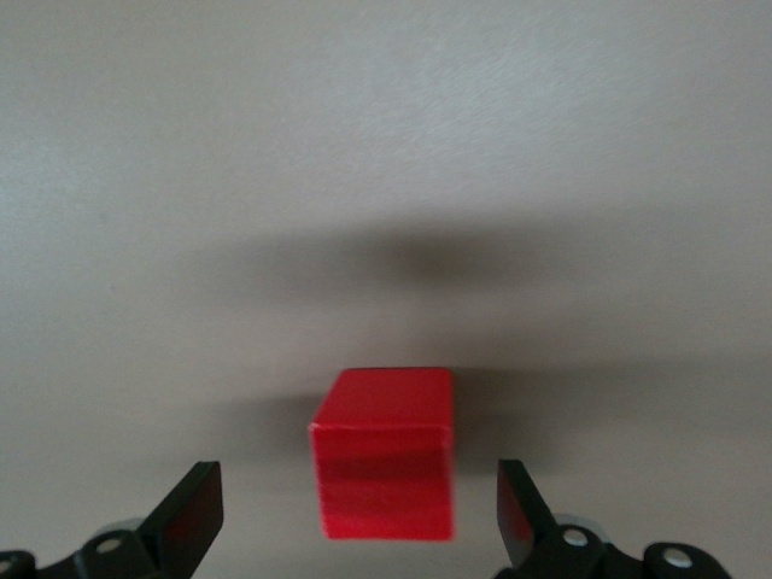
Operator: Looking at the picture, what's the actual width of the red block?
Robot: 4.9 centimeters
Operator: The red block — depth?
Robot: 16.0 centimeters
